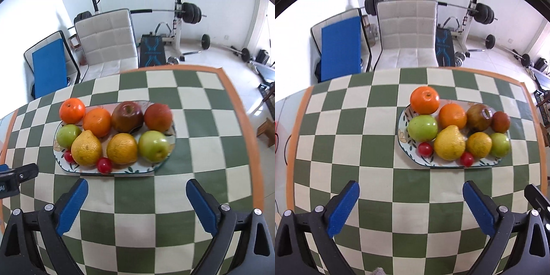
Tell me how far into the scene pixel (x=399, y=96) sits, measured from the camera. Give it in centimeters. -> Close to 33.0 centimetres.
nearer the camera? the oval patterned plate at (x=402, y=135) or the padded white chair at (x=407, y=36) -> The oval patterned plate sits closer.
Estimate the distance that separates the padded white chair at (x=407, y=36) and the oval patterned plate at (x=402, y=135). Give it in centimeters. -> Estimated: 86.3 centimetres.
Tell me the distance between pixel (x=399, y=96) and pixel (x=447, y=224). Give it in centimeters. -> They're about 33.7 centimetres apart.
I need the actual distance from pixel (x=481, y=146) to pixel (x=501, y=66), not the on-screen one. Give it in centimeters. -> approx 204.8 centimetres
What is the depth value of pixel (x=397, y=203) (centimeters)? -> 25.3 centimetres.
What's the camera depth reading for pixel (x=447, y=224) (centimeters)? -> It's 23.7 centimetres away.
